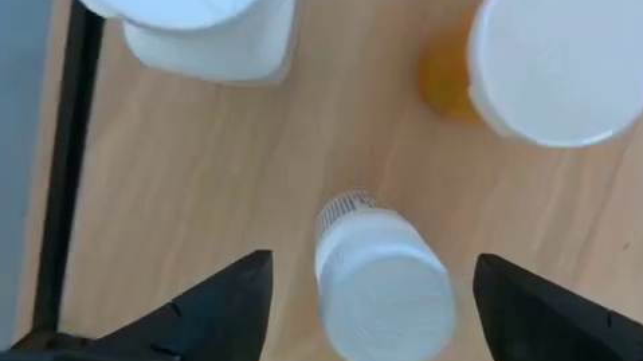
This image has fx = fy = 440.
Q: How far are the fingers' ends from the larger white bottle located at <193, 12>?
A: roughly 7.1 cm
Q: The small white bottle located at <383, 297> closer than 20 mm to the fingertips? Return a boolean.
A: true
